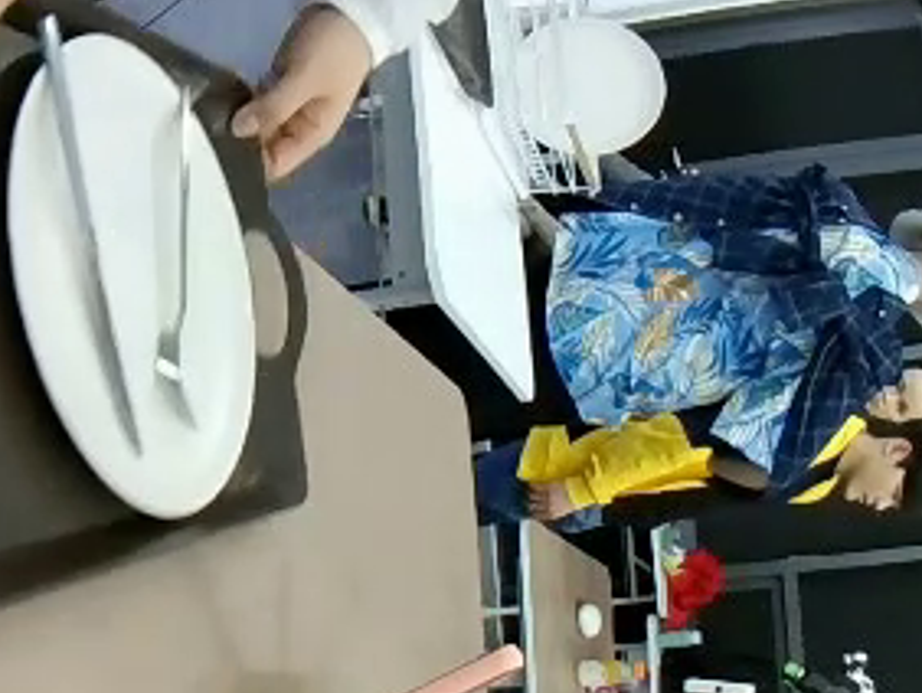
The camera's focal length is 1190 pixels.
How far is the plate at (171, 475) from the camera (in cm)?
57.8
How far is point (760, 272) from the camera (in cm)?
194.7
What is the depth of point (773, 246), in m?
1.942
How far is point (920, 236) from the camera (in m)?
1.974
